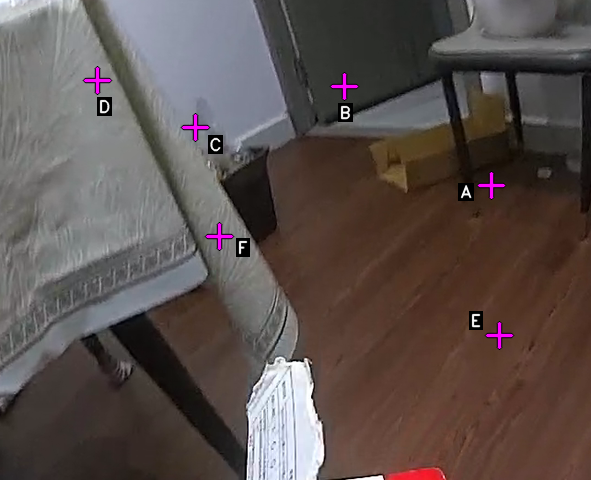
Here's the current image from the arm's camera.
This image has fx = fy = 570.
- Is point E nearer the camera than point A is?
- Yes.
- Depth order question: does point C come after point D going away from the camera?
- Yes.
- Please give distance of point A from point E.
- 0.7m.
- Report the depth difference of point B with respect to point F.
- 1.9m.
